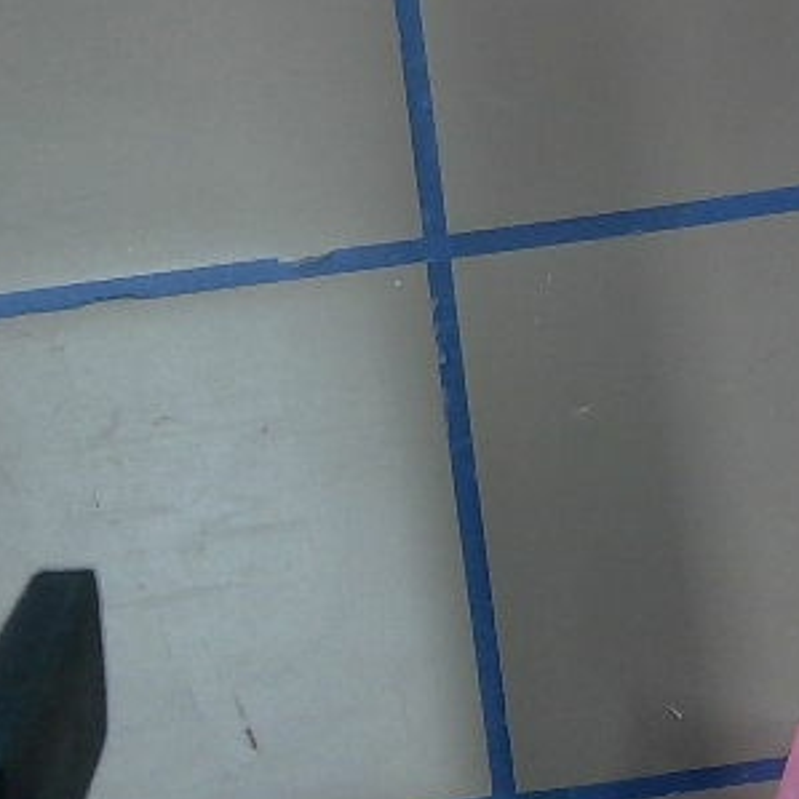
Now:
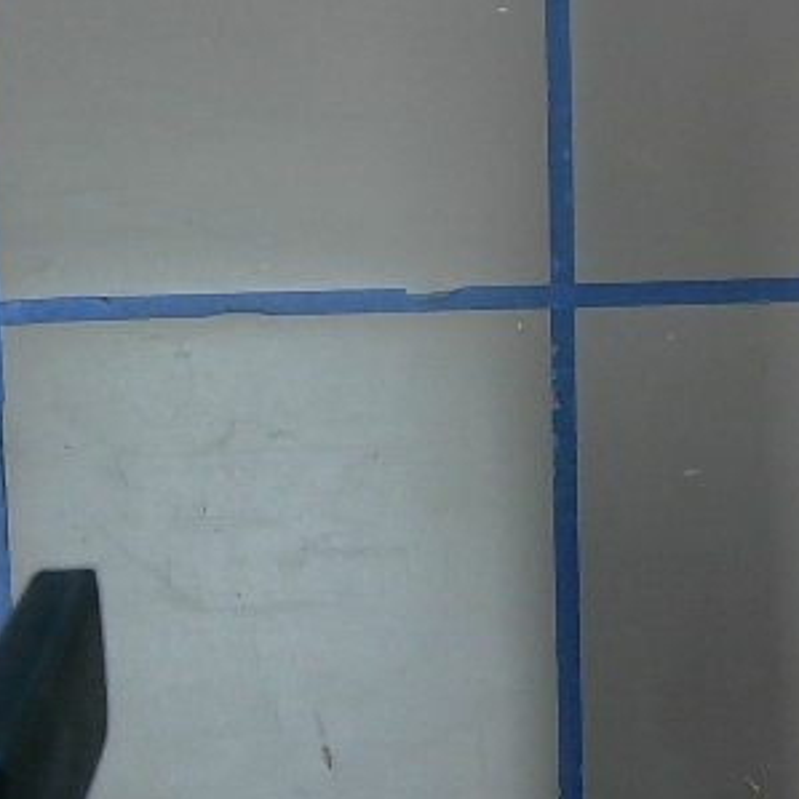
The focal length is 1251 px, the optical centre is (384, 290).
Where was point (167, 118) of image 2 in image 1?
[11, 108]
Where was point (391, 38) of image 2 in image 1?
[234, 3]
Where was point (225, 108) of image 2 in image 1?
[71, 91]
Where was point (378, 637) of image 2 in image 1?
[288, 612]
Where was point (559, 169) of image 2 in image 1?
[420, 120]
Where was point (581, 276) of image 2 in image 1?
[453, 226]
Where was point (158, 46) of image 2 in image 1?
out of view
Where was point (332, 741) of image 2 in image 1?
[254, 722]
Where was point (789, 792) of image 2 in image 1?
[711, 714]
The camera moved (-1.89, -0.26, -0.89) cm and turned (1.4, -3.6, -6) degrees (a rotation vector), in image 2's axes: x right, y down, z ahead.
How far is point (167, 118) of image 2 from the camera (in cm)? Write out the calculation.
Same point in image 1: (11, 108)
Lens distortion: small
Corrected for the turn = (11, 108) rotated by (-1.4, 3.6, 6) degrees = (115, 109)
Disparity in x = 115 - 167 = -52 px
Pixels from centre = 115 - 384 = -269 px
Depth = (focal length * move right - pixels from centre * move ahead) / disparity = (1251 * (-1.89) - (-269) * (-0.89)) / (-52) = (-2364.39 - 239.41) / (-52) = -2603.8 / (-52) = 50.1 cm
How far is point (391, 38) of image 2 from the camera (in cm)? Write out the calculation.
Same point in image 1: (234, 3)
Lens distortion: small
Corrected for the turn = (234, 3) rotated by (-1.4, 3.6, 6) degrees = (343, 26)
Disparity in x = 343 - 391 = -48 px
Pixels from centre = 343 - 384 = -41 px
Depth = (focal length * move right - pixels from centre * move ahead) / disparity = (1251 * (-1.89) - (-41) * (-0.89)) / (-48) = (-2364.39 - 36.49) / (-48) = -2400.88 / (-48) = 50.0 cm
